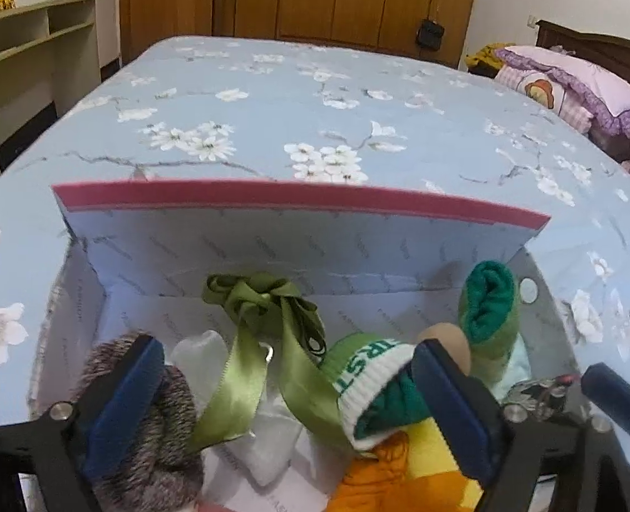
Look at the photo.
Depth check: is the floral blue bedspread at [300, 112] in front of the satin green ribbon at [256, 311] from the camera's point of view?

No.

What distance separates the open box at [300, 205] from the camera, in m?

Maybe 0.154 meters.

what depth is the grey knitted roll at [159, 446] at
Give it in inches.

Roughly 3.6 inches from the viewpoint.

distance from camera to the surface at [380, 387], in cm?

Looks like 13.1 centimeters.

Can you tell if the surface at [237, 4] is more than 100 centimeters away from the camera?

Yes.

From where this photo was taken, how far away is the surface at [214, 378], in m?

About 0.132 meters.

